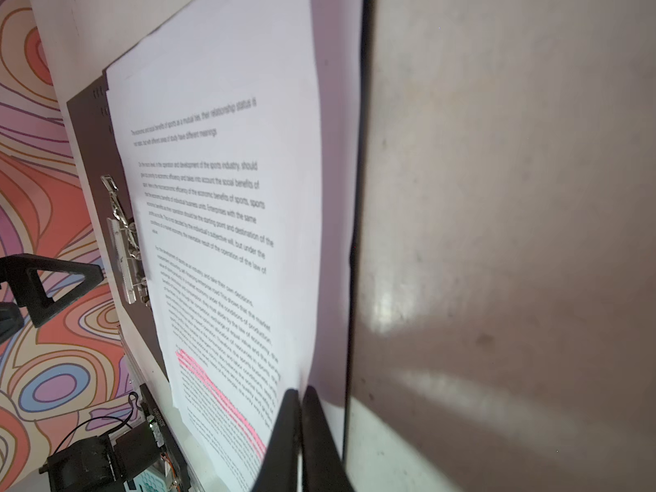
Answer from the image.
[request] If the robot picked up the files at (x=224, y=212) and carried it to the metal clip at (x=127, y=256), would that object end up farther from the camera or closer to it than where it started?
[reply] farther
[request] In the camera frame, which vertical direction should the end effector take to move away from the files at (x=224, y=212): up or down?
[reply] down
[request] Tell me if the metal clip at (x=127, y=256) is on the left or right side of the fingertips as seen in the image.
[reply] left
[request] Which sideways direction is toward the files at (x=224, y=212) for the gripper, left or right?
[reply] left
